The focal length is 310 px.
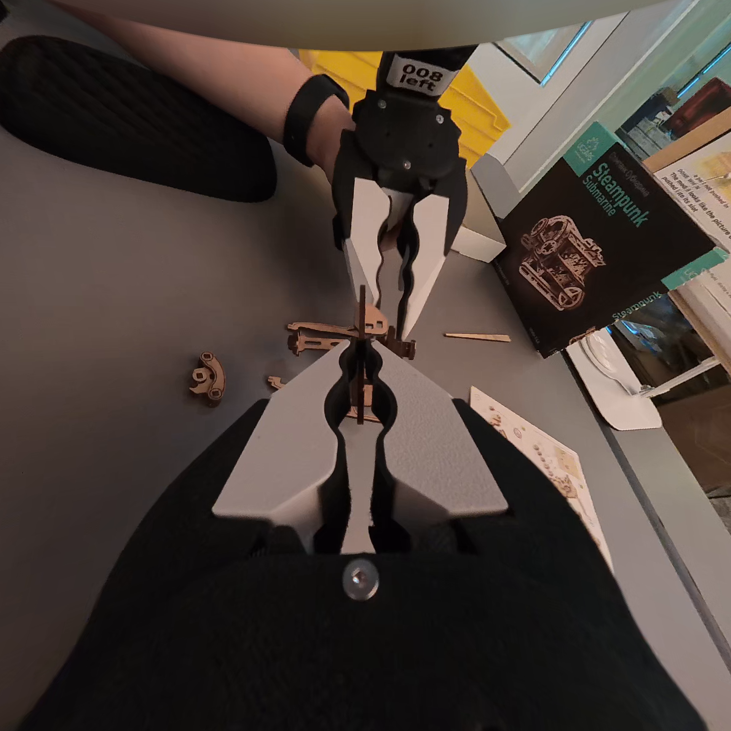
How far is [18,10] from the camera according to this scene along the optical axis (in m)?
0.252

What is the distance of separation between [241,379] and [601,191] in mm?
400

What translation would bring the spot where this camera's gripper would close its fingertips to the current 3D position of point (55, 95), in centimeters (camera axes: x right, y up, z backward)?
(-20.8, 16.9, -5.4)

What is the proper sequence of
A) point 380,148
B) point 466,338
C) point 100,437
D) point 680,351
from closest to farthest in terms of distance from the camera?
1. point 100,437
2. point 380,148
3. point 466,338
4. point 680,351

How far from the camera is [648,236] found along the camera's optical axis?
288 mm

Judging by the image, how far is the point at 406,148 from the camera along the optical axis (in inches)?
7.97

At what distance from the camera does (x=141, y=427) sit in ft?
0.514

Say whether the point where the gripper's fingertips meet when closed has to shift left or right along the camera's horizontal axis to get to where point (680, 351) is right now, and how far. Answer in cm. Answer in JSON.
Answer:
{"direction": "right", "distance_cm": 274.6}

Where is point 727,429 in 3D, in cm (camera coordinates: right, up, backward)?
(214.5, -38.1, -182.0)

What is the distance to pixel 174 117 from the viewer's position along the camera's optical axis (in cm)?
25.4

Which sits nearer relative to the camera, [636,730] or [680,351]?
[636,730]

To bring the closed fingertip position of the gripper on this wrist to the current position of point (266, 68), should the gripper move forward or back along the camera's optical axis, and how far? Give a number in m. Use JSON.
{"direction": "forward", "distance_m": 0.089}

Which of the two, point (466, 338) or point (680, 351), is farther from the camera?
point (680, 351)

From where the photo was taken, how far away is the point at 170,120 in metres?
0.249

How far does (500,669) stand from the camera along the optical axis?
0.135 ft

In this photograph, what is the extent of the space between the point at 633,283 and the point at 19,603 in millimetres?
461

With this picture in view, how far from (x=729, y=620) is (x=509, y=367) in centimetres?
32.3

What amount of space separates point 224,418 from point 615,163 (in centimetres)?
43.2

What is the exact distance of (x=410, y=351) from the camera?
191 millimetres

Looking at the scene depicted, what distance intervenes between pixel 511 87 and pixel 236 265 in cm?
345.8

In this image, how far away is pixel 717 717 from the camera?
0.781 ft

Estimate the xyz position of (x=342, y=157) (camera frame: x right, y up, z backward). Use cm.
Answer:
(-1.5, 13.5, -19.9)

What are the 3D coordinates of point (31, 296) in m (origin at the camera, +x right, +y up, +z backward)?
(-0.176, 0.036, -0.162)

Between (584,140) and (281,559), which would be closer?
(281,559)

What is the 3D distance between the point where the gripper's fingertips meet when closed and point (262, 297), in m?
0.115

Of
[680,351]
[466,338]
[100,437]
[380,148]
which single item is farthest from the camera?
[680,351]

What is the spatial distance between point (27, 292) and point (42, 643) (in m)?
0.160
